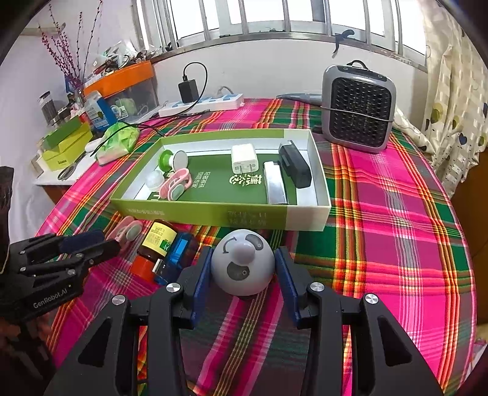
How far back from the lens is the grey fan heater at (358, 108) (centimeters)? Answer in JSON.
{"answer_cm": 20.3}
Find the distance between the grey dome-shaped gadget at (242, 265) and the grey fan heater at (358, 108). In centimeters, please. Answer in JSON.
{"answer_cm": 25.8}
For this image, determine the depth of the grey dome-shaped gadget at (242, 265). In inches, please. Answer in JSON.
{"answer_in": 4.0}
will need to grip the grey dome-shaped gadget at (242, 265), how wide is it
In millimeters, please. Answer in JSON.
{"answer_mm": 38}
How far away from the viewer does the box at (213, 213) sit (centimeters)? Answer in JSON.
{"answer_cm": 16.8}
